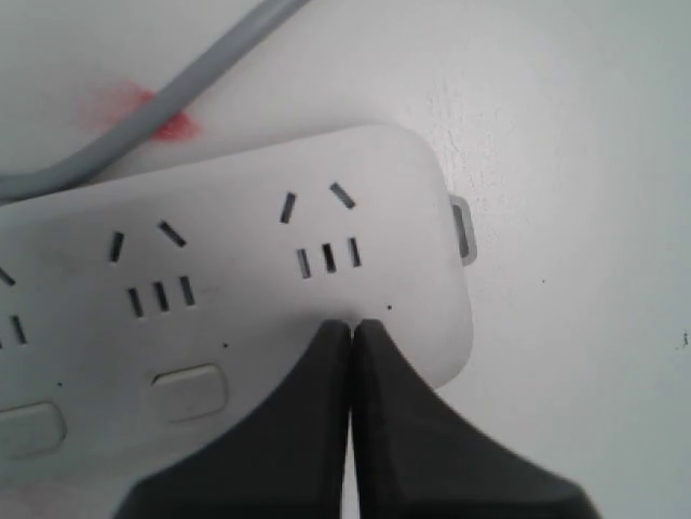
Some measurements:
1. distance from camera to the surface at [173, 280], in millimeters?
The estimated depth of the surface at [173, 280] from the camera is 133 millimeters.
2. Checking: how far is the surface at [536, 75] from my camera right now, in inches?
The camera is separated from the surface at [536, 75] by 6.2 inches.
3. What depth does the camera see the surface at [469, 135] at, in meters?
The estimated depth of the surface at [469, 135] from the camera is 0.160 meters.
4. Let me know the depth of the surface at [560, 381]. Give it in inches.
The z-distance from the camera to the surface at [560, 381] is 6.9 inches.
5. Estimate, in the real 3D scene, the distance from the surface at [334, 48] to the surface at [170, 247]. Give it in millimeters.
The real-world distance between the surface at [334, 48] and the surface at [170, 247] is approximately 73 millimeters.
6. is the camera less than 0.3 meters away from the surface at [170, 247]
Yes
